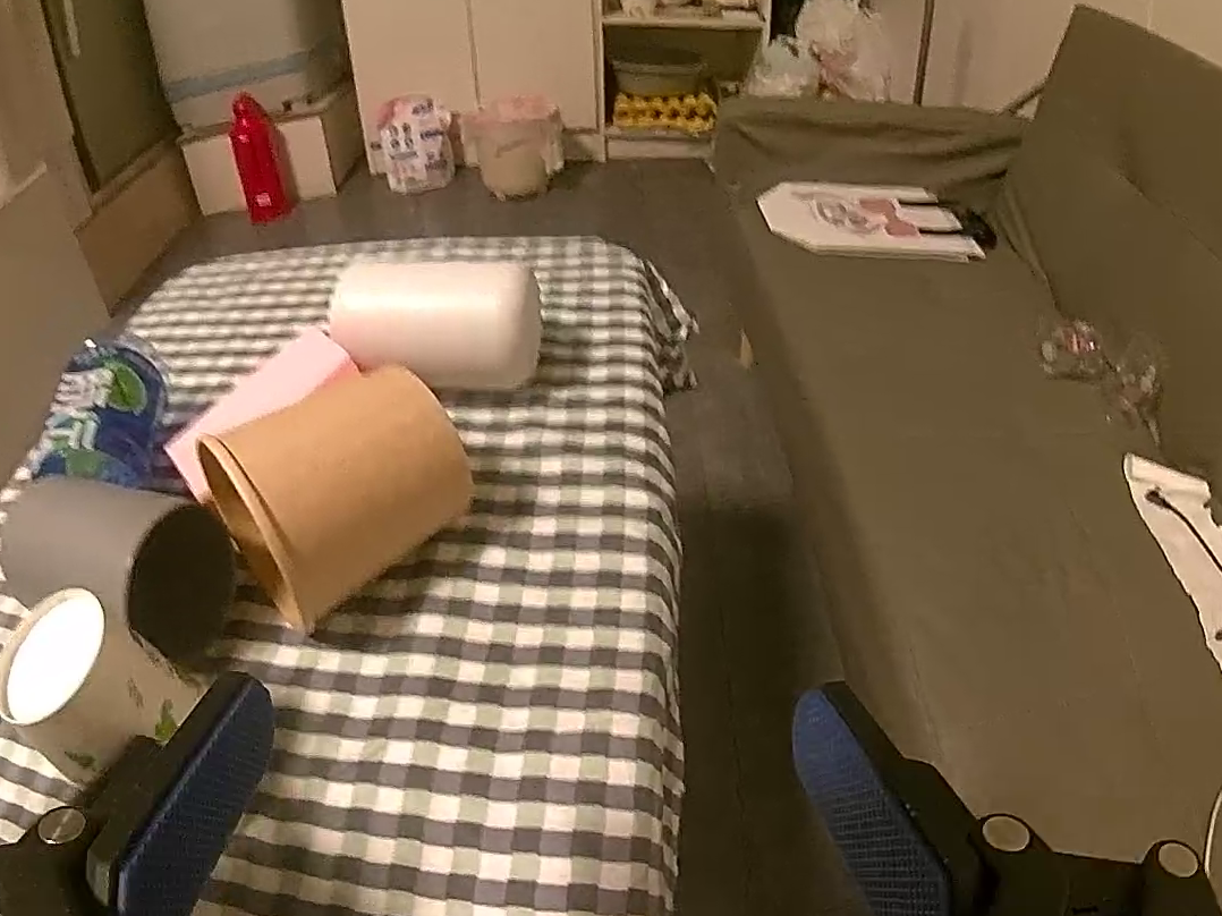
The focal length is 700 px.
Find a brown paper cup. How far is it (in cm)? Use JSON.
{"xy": [324, 491], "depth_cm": 24.1}
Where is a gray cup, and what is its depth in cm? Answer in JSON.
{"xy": [85, 537], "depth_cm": 23.5}
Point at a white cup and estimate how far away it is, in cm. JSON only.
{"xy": [79, 686], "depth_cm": 16.5}
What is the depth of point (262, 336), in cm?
44.5
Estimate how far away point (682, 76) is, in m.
1.764
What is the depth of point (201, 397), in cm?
40.3
